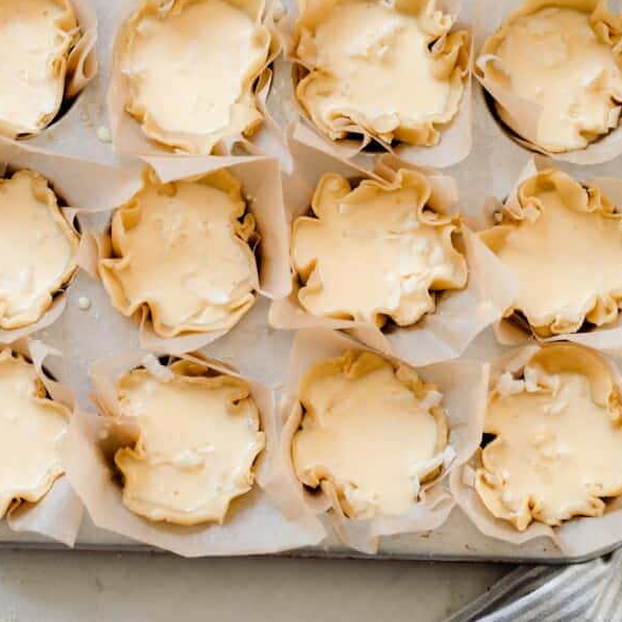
Q1. Estimate the camera's range to the muffin tin at (251, 332).
A1. 79.2 centimeters

Q2. Depth estimate for the parchment paper liner at (246, 512), please.
A2. 78.2 centimeters

